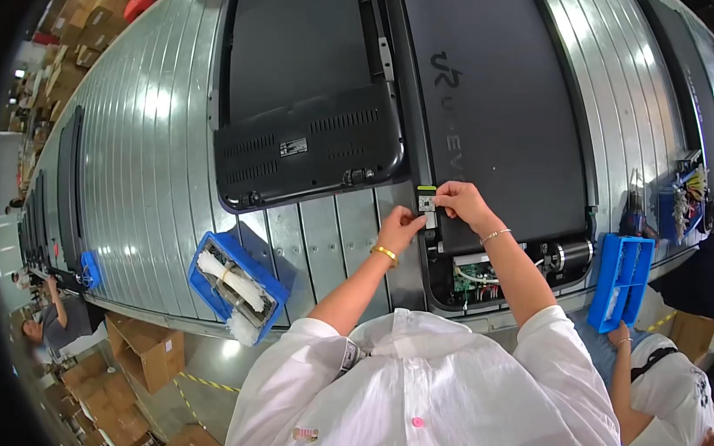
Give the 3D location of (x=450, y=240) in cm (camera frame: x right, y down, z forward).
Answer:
(19.9, 3.8, 54.8)

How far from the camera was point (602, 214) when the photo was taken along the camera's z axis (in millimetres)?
541

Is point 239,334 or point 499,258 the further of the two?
point 239,334

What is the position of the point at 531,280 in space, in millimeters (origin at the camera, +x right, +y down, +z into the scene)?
(273, 94, 352)

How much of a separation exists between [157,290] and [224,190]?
67.4 centimetres

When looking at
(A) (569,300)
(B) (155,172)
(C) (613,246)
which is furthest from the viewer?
(B) (155,172)

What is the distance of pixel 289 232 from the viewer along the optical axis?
70.6 centimetres

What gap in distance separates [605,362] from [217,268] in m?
1.205

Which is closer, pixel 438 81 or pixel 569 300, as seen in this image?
pixel 438 81

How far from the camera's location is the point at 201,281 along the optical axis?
0.692 meters

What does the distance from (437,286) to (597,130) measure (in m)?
0.674

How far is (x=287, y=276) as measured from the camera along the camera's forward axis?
0.722 m

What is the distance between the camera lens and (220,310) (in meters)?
0.679

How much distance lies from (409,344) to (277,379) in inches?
8.41

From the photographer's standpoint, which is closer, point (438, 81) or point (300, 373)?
point (300, 373)

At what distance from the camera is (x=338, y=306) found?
435mm

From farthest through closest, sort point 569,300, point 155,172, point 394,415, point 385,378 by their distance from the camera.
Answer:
1. point 155,172
2. point 569,300
3. point 385,378
4. point 394,415

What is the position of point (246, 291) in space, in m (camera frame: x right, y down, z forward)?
(-0.286, 0.173, 0.632)

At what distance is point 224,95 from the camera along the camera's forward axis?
624 millimetres

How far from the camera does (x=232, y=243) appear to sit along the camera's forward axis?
27.34 inches

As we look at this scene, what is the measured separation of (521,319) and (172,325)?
1.182 meters

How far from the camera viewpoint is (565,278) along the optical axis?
1.821 feet

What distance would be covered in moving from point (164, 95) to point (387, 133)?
0.920m
